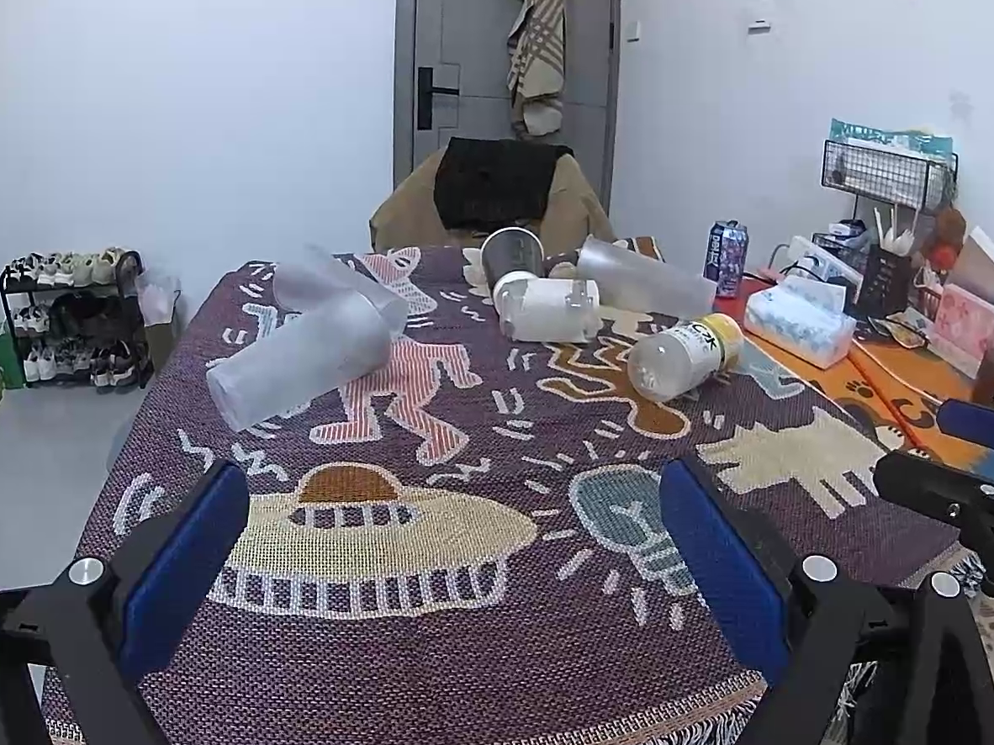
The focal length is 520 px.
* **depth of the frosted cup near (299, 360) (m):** 0.423
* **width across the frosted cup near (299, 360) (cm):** 6.8
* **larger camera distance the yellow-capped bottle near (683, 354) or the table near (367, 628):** yellow-capped bottle
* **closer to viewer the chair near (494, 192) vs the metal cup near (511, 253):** metal cup
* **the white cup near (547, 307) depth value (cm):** 54.2
